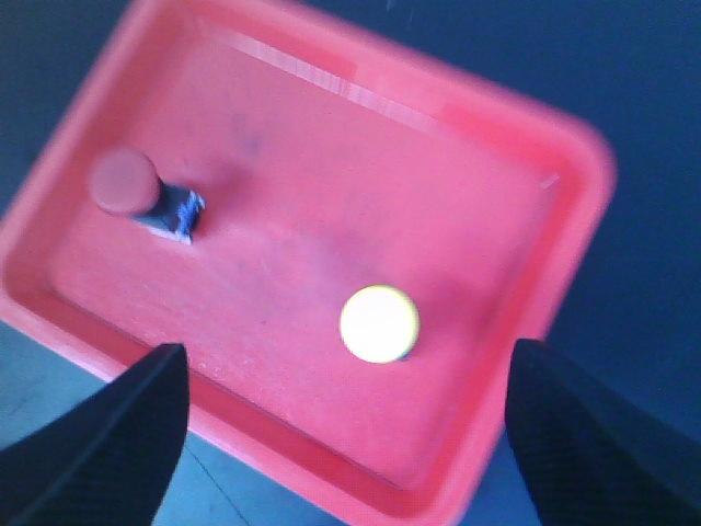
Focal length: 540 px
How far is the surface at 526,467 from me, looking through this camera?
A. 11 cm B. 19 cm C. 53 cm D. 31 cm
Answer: A. 11 cm
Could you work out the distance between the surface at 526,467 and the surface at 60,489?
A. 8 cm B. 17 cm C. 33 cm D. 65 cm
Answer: A. 8 cm
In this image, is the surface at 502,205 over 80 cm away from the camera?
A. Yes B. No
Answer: B. No
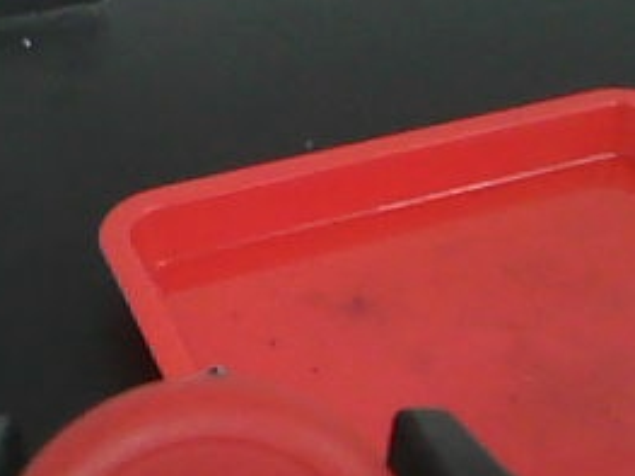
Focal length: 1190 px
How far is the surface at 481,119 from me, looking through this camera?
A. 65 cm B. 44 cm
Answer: A. 65 cm
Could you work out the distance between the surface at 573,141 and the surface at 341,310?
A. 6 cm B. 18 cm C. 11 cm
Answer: B. 18 cm
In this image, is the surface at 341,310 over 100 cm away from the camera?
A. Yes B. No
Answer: B. No
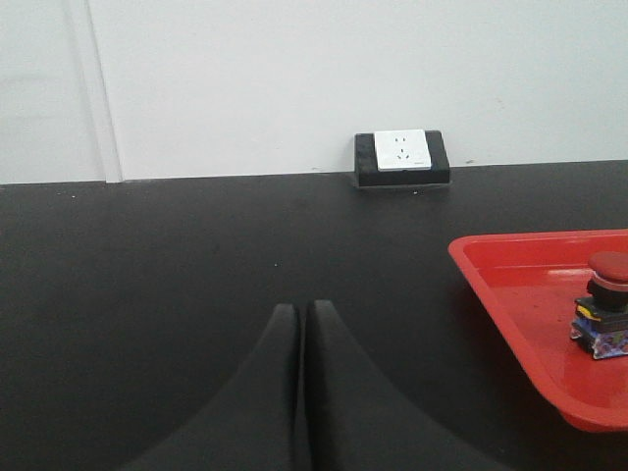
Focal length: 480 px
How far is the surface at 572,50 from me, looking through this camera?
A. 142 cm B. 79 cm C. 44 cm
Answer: B. 79 cm
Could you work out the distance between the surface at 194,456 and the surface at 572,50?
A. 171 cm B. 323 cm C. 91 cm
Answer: C. 91 cm
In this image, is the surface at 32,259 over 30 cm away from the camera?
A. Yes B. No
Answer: A. Yes
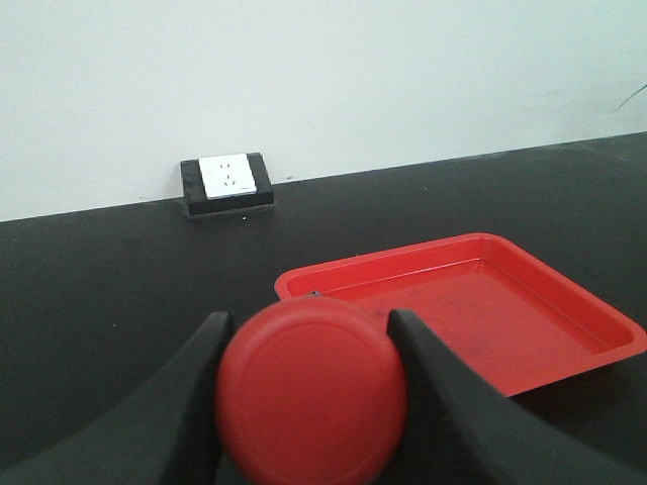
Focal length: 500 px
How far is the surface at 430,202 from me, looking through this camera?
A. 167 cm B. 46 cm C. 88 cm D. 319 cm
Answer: C. 88 cm
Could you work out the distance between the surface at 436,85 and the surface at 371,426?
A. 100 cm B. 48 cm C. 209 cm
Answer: A. 100 cm
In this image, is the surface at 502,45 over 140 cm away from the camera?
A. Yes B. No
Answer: B. No
